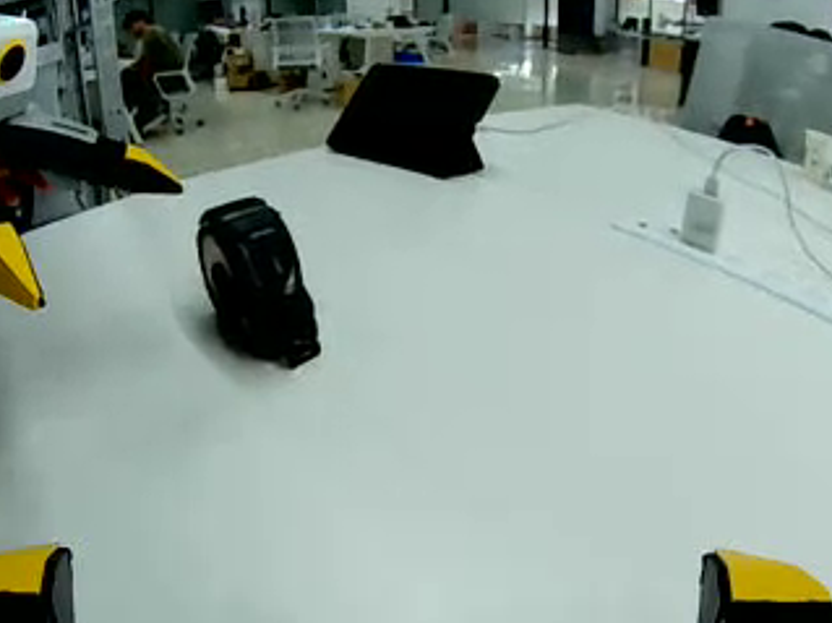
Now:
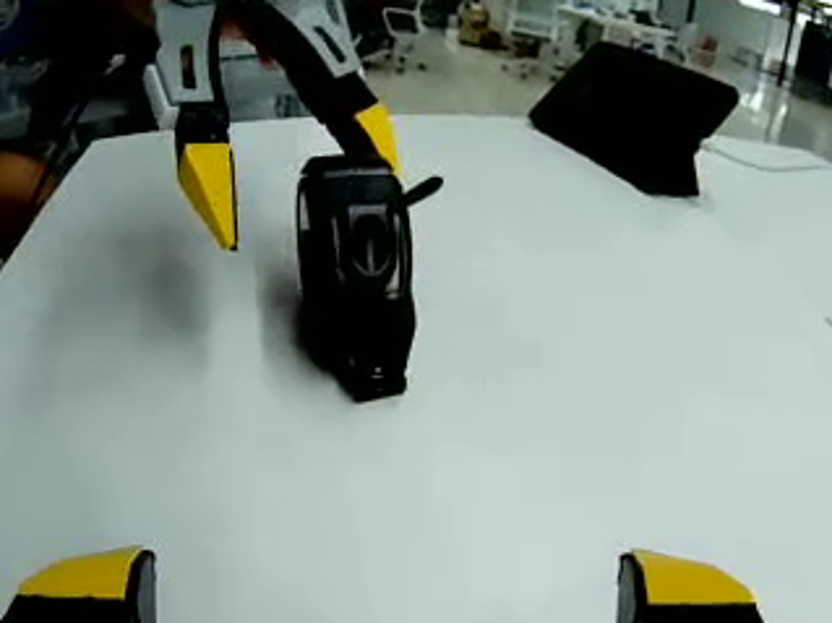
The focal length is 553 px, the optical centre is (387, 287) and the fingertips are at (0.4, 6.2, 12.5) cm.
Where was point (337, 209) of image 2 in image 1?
[242, 239]
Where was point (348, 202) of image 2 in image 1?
[248, 231]
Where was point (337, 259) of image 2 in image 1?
[253, 272]
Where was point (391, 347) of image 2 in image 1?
[304, 324]
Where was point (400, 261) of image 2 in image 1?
[293, 263]
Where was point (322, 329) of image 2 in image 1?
[251, 328]
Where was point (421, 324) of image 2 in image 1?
[310, 312]
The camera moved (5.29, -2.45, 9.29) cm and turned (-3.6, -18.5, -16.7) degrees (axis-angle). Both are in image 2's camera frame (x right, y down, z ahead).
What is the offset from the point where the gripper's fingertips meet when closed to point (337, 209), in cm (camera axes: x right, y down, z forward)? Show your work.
Match in image 1: (242, 239)
Lens distortion: small
Without the rotation = (242, 239) rotated by (3.6, 18.5, 16.7) degrees = (445, 192)
Shift in x = 445 - 337 = 108 px
Pixels from centre = 445 - 387 = 58 px
Depth = (focal length * move right - pixels from centre * move ahead) / shift = (553 * 5.29 - 58 * 9.29) / 108 = (2925.37 - 538.82) / 108 = 2386.55 / 108 = 22.1 cm
Right of the camera = (x - centre x) * depth / focal length = (337 - 387) * 22.1 / 553 = -2.0 cm
Down from the camera = (y - centre y) * depth / focal length = (209 - 287) * 22.1 / 553 = -3.1 cm
Offset = (right, down, depth) - fingertips = (-2.0, -3.1, 22.1) - (0.4, 6.2, 12.5) = (-2.4, -9.3, 9.6) cm
Is that point where the fingertips would close? no
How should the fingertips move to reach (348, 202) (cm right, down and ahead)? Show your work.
Match in image 1: (248, 231)
Lens distortion: small
Without the rotation = (248, 231) rotated by (3.6, 18.5, 16.7) degrees = (453, 186)
Shift in x = 453 - 348 = 105 px
Pixels from centre = 453 - 387 = 66 px
Depth = (focal length * move right - pixels from centre * move ahead) / shift = (553 * 5.29 - 66 * 9.29) / 105 = (2925.37 - 613.14) / 105 = 2312.23 / 105 = 22.0 cm
Right of the camera = (x - centre x) * depth / focal length = (348 - 387) * 22.0 / 553 = -1.6 cm
Down from the camera = (y - centre y) * depth / focal length = (202 - 287) * 22.0 / 553 = -3.4 cm
Offset = (right, down, depth) - fingertips = (-1.6, -3.4, 22.0) - (0.4, 6.2, 12.5) = (-2.0, -9.6, 9.5) cm
Is that point where the fingertips would close? no
